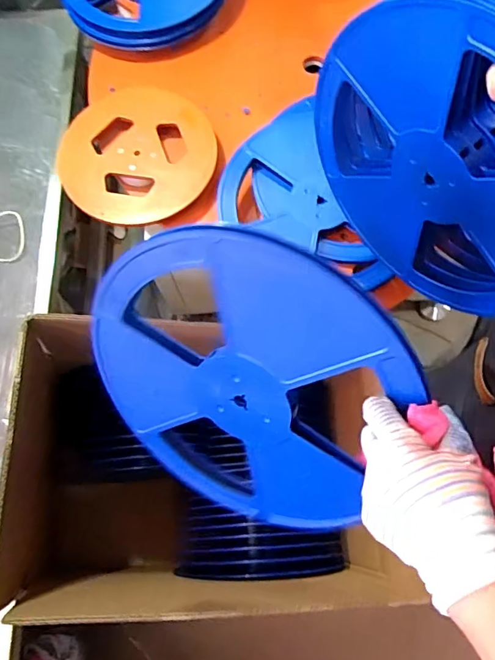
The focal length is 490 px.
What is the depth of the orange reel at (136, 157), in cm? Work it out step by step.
Edges: (55, 160), (217, 160)
Actual size ≈ 28.4 cm
Size in pixels = 217 − 55 = 162 px
Distance = focal length × actual size / size in pixels = 490 × 28.4 / 162 = 85.9 cm
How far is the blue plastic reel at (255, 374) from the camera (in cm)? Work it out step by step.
Edges: (127, 251), (405, 408)
Actual size ≈ 29.4 cm
Size in pixels = √((405 − 127)² + (408 − 251)²) = 319 px
Distance = focal length × actual size / size in pixels = 490 × 29.4 / 319 = 45.2 cm
